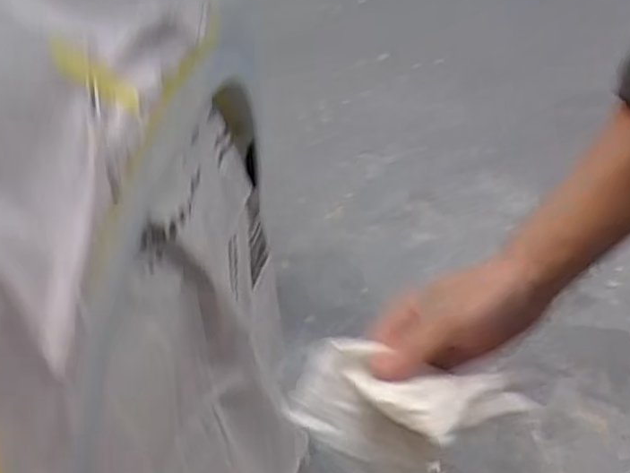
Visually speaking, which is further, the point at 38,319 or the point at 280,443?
the point at 280,443

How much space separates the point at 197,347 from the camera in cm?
65.6

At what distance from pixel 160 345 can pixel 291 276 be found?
0.880 meters

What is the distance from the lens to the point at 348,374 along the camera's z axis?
16.54 inches

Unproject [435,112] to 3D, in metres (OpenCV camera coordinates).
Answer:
(0.348, -0.360, 1.953)

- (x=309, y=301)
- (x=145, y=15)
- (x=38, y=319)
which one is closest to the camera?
(x=38, y=319)

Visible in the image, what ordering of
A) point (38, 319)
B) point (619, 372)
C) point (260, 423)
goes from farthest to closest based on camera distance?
point (619, 372) → point (260, 423) → point (38, 319)

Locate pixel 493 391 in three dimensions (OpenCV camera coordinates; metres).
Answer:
(0.109, 0.095, 0.415)

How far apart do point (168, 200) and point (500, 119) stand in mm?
1517

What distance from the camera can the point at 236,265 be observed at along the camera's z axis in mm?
824

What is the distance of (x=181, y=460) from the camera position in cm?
66.7

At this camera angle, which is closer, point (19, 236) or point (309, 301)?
point (19, 236)

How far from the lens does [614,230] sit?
1.504 feet

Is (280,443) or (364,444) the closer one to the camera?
(364,444)

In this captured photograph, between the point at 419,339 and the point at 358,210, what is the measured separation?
121.6 cm

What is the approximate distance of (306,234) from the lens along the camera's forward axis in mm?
1551

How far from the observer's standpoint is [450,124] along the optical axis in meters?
1.901

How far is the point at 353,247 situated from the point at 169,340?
38.14 inches

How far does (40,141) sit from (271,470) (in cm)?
60.2

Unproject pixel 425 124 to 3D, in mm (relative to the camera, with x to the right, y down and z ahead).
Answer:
(312, -320, 1913)

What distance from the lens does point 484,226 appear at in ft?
5.143

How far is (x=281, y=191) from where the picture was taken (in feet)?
5.386

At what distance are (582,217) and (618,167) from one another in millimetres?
40
